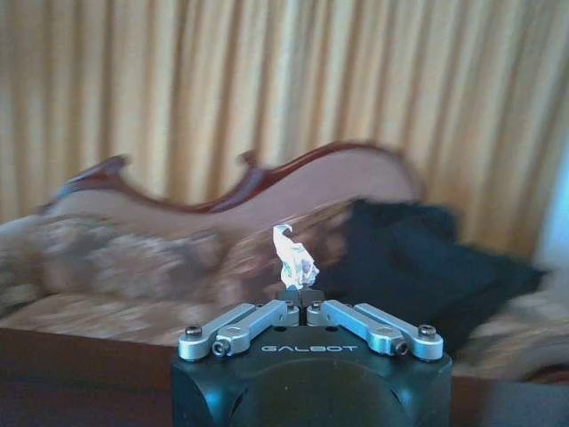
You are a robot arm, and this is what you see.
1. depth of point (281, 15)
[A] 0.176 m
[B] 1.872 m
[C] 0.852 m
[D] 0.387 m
B
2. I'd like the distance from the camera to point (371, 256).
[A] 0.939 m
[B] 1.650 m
A
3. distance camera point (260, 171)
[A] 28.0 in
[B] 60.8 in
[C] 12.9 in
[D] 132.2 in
B
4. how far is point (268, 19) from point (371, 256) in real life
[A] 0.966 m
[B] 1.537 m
B
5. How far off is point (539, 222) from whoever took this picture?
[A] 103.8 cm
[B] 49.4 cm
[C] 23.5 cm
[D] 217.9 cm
D
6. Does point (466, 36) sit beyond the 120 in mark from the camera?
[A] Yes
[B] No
B
